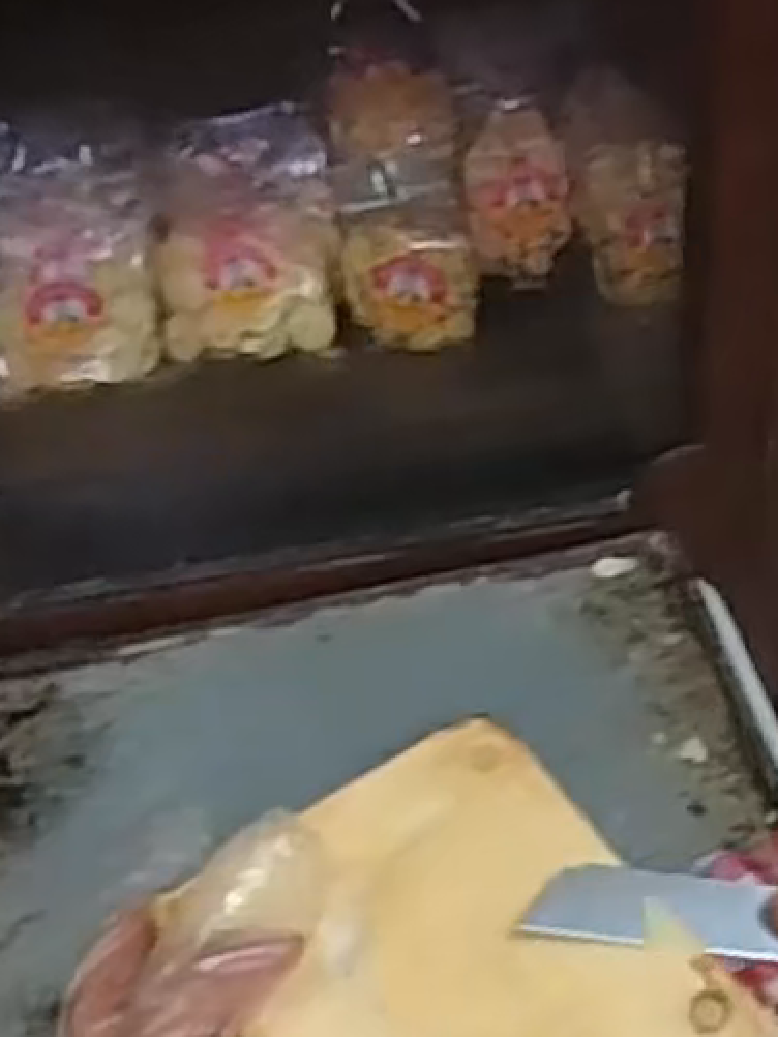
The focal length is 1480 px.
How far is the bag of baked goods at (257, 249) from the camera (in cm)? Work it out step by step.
Edges: (249, 110), (249, 359)
Physical size ≈ 16.2 cm
Size in pixels = 359 − 110 = 249 px
Depth = focal length × physical size ÷ size in pixels = 1480 × 16.2 ÷ 249 = 96.3 cm
